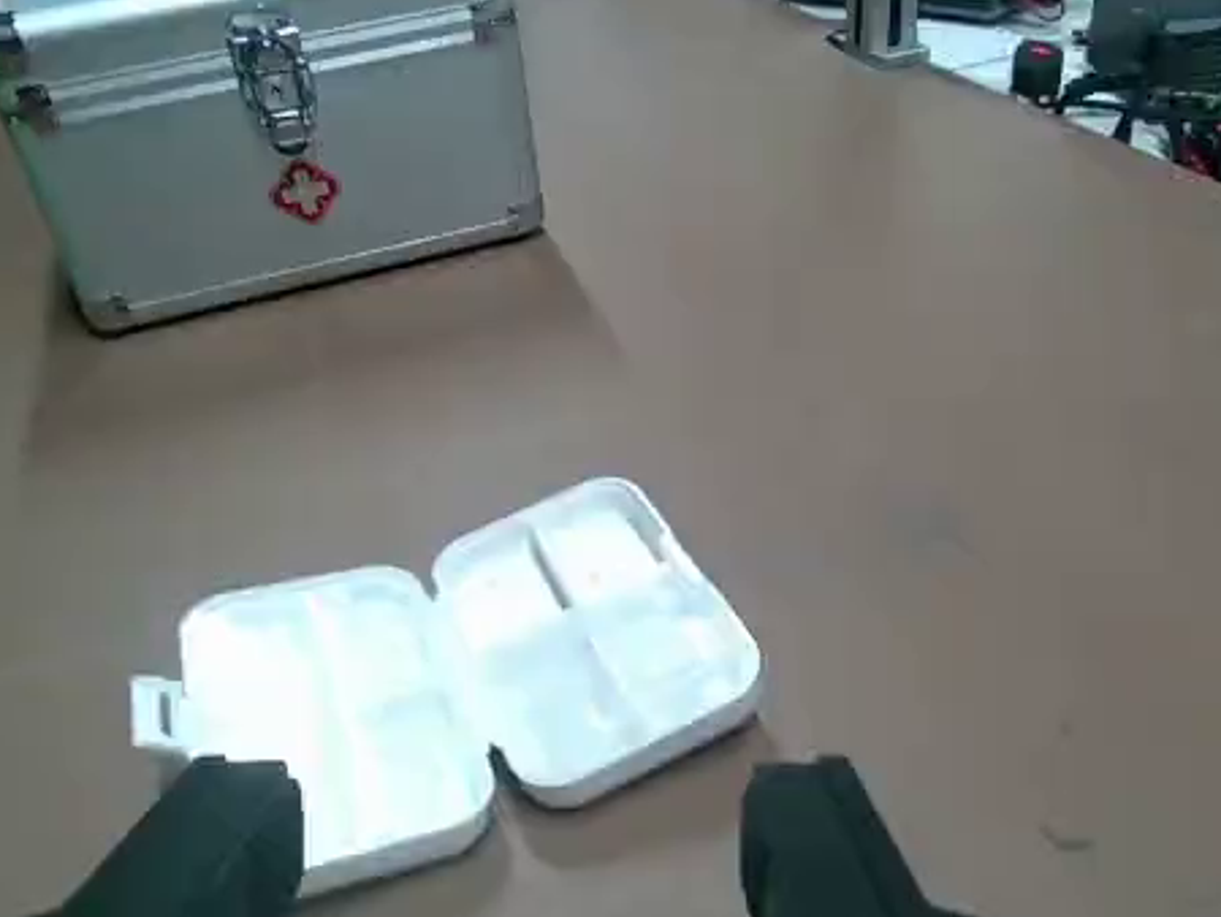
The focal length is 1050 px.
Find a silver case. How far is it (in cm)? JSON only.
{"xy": [104, 61], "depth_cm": 47.0}
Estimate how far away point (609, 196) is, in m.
0.63
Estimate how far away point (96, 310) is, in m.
0.53
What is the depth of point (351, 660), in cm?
31.8
